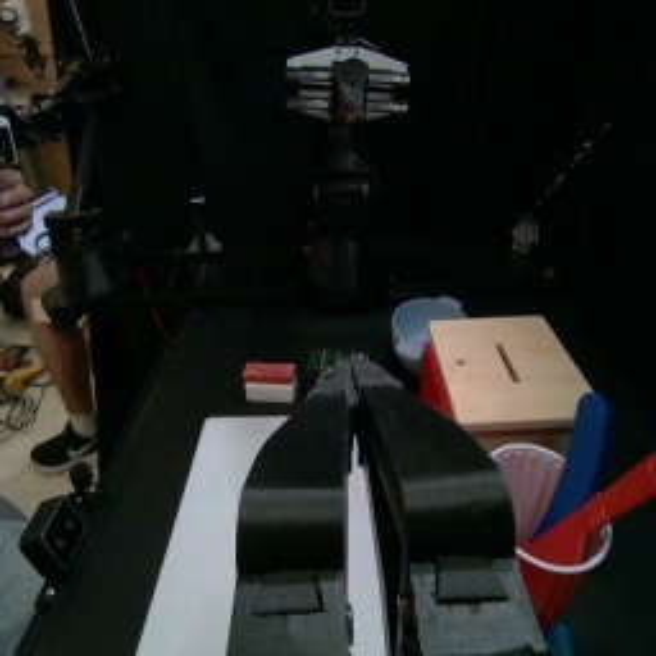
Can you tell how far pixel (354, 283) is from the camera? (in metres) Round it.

0.64

